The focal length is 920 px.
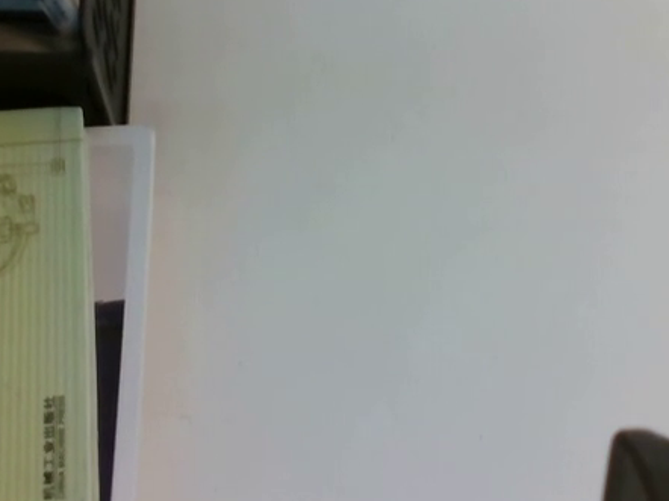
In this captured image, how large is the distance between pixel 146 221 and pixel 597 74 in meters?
0.241

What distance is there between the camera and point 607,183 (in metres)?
0.444

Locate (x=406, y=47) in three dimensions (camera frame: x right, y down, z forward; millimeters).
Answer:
(36, -103, 467)

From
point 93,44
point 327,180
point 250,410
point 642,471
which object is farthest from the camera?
point 327,180

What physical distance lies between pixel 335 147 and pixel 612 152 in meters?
0.134

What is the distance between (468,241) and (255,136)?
0.114 m

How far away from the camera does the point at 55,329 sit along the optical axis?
1.088ft

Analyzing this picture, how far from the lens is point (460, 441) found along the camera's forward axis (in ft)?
1.288

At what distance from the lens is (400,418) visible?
0.395 metres

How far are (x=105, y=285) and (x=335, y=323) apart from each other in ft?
0.343

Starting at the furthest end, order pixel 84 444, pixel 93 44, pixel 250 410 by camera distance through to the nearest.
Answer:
pixel 250 410
pixel 93 44
pixel 84 444

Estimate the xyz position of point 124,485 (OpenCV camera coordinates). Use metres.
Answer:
(-0.077, 0.086, 0.334)

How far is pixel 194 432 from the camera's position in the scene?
0.388m

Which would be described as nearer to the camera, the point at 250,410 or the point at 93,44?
the point at 93,44

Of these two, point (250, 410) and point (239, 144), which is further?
point (239, 144)

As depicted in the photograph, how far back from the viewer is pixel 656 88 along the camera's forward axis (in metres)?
0.466

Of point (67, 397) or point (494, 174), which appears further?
point (494, 174)

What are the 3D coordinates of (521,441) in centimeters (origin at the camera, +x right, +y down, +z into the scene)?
(7.9, 8.1, 39.4)

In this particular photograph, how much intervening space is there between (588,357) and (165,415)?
0.186m

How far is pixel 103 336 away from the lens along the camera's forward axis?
0.355m

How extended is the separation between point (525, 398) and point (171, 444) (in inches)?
6.03

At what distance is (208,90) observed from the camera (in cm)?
45.1

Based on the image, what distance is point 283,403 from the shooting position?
0.394 metres
